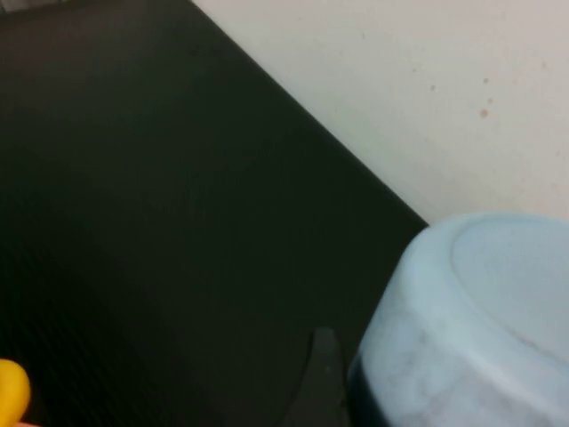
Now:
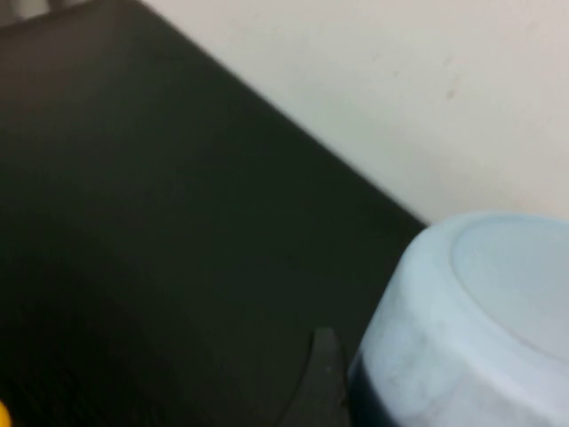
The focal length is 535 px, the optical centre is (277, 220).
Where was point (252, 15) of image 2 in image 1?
[289, 20]
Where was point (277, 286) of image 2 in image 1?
[292, 284]
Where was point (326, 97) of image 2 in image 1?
[353, 106]
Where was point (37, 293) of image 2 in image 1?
[62, 267]
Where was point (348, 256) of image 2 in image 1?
[362, 262]
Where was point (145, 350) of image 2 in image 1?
[162, 333]
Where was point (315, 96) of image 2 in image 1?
[342, 104]
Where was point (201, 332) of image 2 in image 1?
[216, 320]
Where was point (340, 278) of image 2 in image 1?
[353, 282]
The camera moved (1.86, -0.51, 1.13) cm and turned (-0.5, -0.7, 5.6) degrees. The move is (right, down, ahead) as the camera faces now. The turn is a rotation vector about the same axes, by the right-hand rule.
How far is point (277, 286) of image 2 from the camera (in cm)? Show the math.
Match in image 1: (292, 284)
Lens distortion: small
Corrected for the turn = (292, 284) rotated by (0.5, 0.7, -5.6) degrees = (304, 277)
Shift in x = 304 − 277 = 27 px
Pixels from centre = 304 − 277 = 27 px
Depth = (focal length × move right − pixels from centre × move ahead) ÷ shift = (535 × 1.86 − 27 × 1.13) ÷ 27 = (995.1 − 30.51) ÷ 27 = 964.59 ÷ 27 = 35.7 cm
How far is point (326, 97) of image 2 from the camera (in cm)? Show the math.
Match in image 1: (353, 106)
Lens distortion: small
Corrected for the turn = (353, 106) rotated by (0.5, 0.7, -5.6) degrees = (348, 94)
Shift in x = 348 − 326 = 22 px
Pixels from centre = 348 − 277 = 71 px
Depth = (focal length × move right − pixels from centre × move ahead) ÷ shift = (535 × 1.86 − 71 × 1.13) ÷ 22 = (995.1 − 80.23) ÷ 22 = 914.87 ÷ 22 = 41.6 cm
